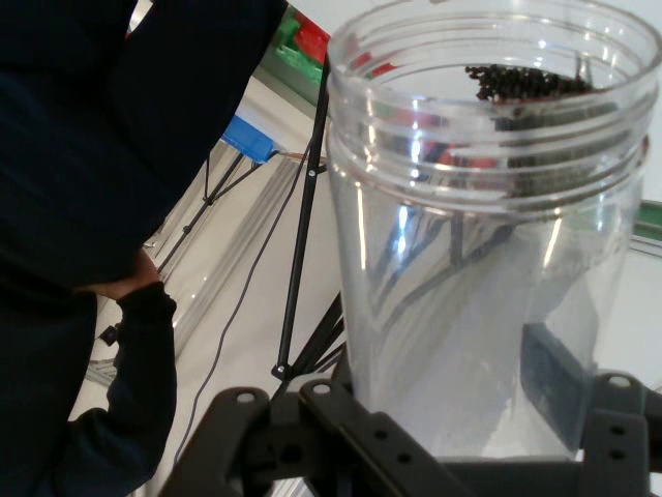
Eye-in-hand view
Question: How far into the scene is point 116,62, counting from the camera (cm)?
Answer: 86.5 centimetres or so.

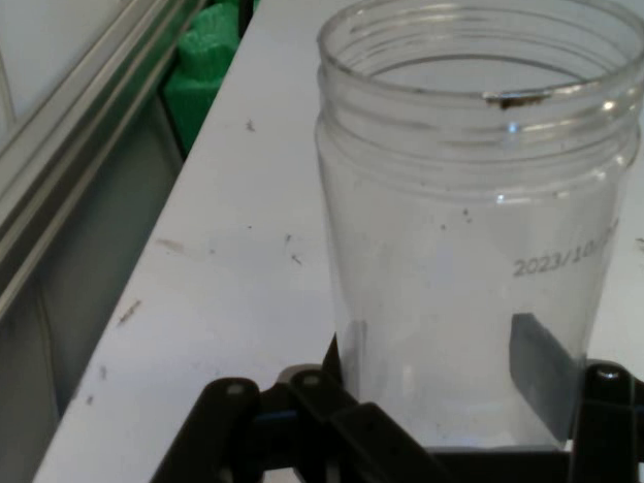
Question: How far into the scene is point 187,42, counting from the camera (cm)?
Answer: 72.3 centimetres or so.

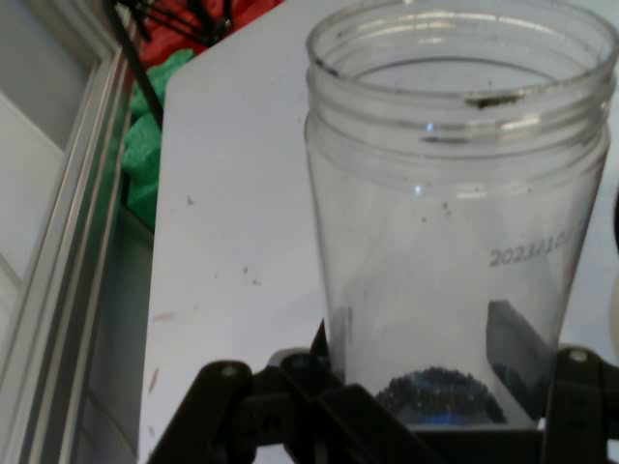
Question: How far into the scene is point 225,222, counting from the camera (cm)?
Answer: 48.8 centimetres or so.

